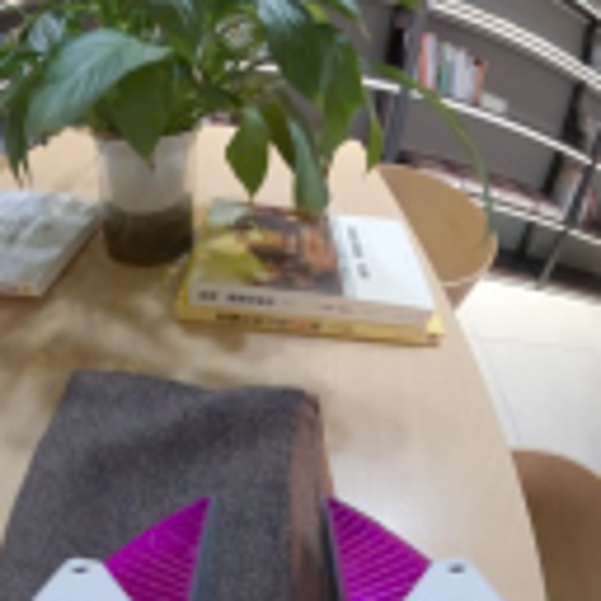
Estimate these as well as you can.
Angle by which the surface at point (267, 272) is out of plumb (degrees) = 87
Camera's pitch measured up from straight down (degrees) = 53
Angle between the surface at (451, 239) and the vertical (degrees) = 11
